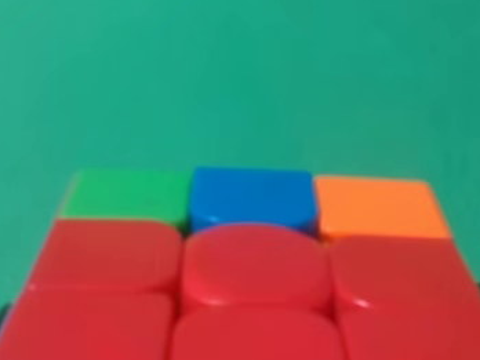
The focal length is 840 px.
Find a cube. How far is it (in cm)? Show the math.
Location: (226, 195)
Endpoints: (191, 199), (316, 202)
Apparent span = sqrt((316 - 191)**2 + (202 - 199)**2) = 125 px
True span ~ 1.7 cm
Distance from the camera = focal length * true span / apparent span = 840 * 1.7 / 125 = 11.4 cm
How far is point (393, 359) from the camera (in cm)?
8.2
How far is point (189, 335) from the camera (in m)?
0.085
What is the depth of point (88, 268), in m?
0.096
